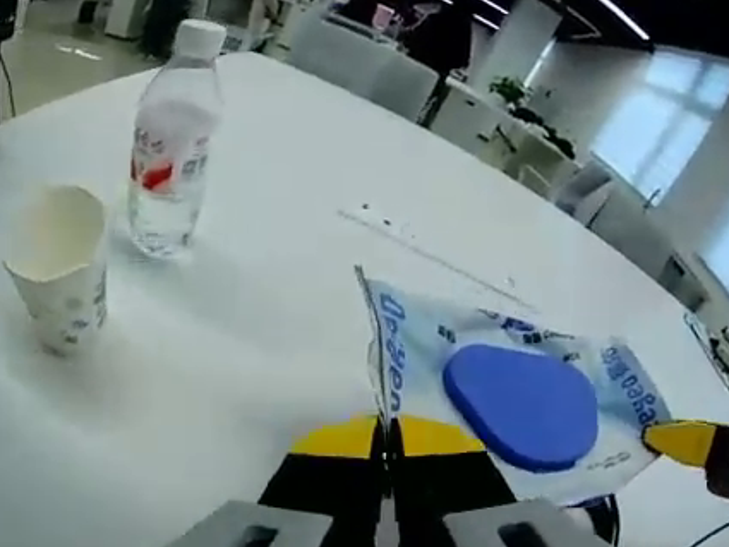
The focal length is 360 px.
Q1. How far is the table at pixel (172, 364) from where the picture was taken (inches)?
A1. 8.1 in

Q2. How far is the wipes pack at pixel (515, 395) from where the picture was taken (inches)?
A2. 6.2 in

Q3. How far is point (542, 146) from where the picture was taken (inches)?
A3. 122.5 in

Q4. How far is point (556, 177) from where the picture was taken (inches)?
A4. 114.5 in

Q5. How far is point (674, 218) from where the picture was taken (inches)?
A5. 83.9 in

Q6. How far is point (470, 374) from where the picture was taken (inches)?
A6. 6.3 in

